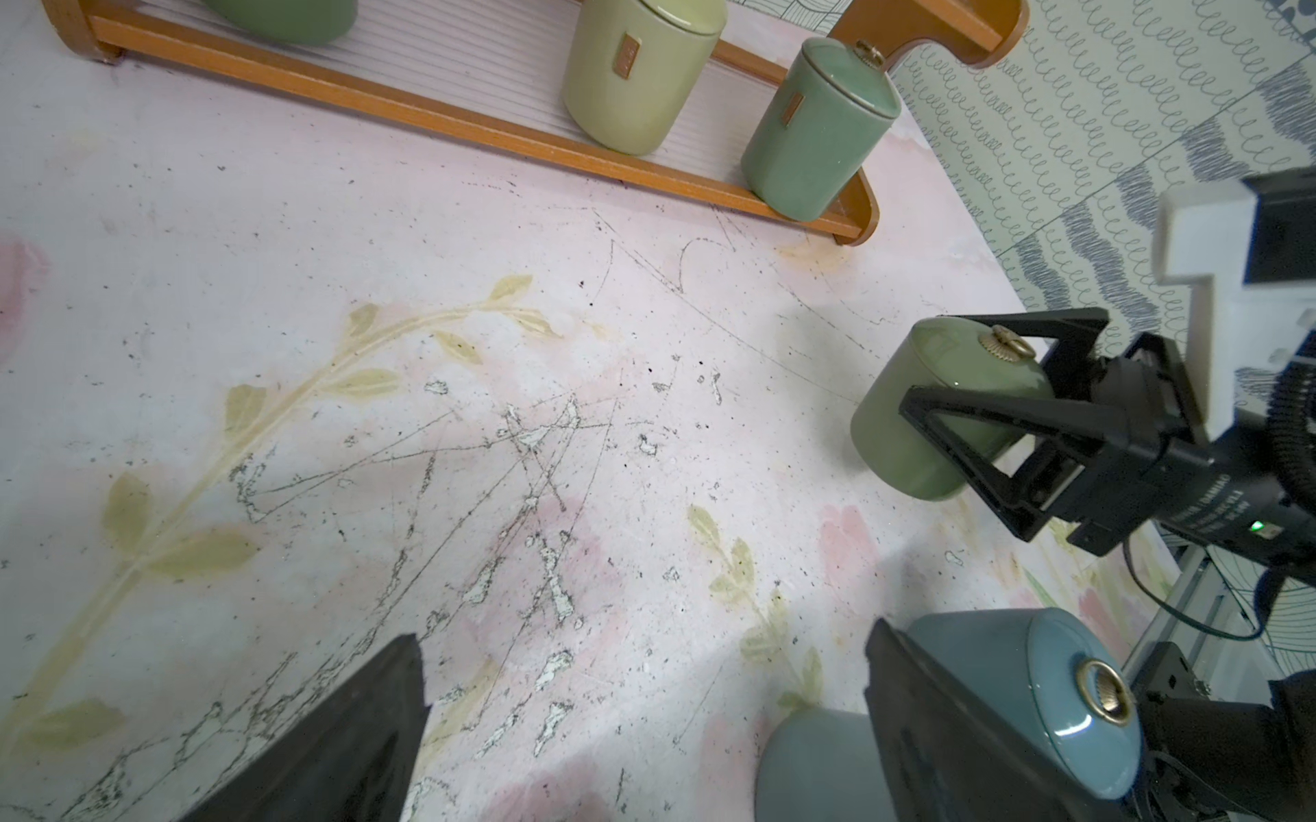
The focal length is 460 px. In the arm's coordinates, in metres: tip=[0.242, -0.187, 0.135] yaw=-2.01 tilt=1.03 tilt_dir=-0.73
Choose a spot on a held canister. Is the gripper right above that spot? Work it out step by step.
Held canister: pixel (892, 428)
Going straight down, the gripper lands at: (523, 664)
Offset right in the image: about 0.180 m
Offset up in the image: about 0.111 m
Image right, in the arm's axes = (cos(yaw), sin(yaw)) = (cos(-2.01), sin(-2.01)) = (-0.425, -0.905)
Image up, in the arm's axes = (-sin(yaw), cos(yaw)) = (0.905, -0.425)
Move = offset right * image right + offset up * image up = 0.180 * (-0.425, -0.905) + 0.111 * (0.905, -0.425) = (0.024, -0.210) m
Goal = tip + move = (0.242, -0.187) + (0.024, -0.210) = (0.266, -0.397) m
Distance to move = sqrt(0.024^2 + (-0.210)^2) = 0.211 m
Lined up (within 0.02 m)? 0.211 >= 0.02, so no
